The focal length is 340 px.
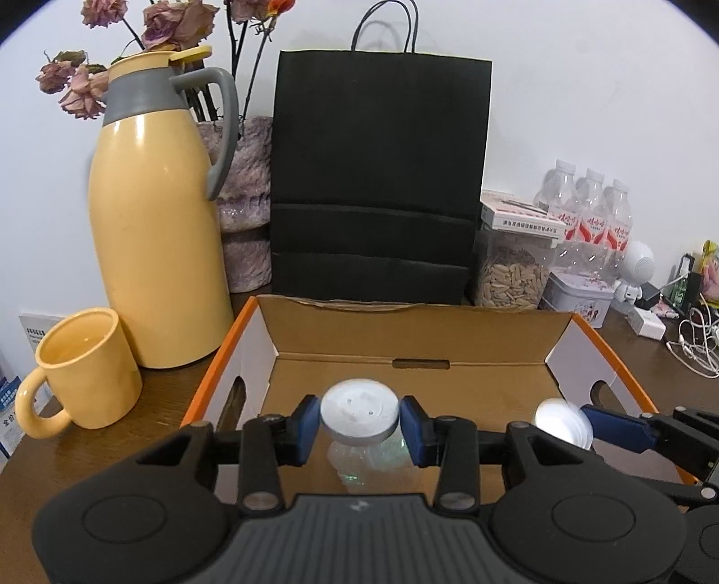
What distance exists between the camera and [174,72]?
201 mm

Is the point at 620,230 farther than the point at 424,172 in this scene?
Yes

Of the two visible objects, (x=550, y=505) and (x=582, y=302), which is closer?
(x=550, y=505)

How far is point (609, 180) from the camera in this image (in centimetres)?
41.9

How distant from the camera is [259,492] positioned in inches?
2.48

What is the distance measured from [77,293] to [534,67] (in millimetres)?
1037

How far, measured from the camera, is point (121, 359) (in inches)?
9.48

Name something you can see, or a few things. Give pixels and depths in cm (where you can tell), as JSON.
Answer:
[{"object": "yellow thermos jug", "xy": [157, 215], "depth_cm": 23.8}, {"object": "clear plastic jar", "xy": [360, 411]}, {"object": "open cardboard box", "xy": [404, 333], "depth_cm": 31.7}, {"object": "black paper bag", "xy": [378, 179], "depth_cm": 36.6}, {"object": "cap", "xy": [561, 422], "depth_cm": 15.2}]

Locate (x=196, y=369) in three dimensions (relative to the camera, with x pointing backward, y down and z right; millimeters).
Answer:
(-312, 46, -168)

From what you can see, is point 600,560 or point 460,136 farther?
point 460,136

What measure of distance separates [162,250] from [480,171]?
343 mm

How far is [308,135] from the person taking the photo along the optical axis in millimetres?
343

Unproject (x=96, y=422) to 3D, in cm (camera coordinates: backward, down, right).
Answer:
(-22.2, 8.9, -23.9)

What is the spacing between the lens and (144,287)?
0.851ft

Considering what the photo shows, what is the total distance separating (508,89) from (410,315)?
39.2cm

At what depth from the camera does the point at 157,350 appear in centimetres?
28.9

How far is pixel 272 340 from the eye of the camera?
32.1 cm

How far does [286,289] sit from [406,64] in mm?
326
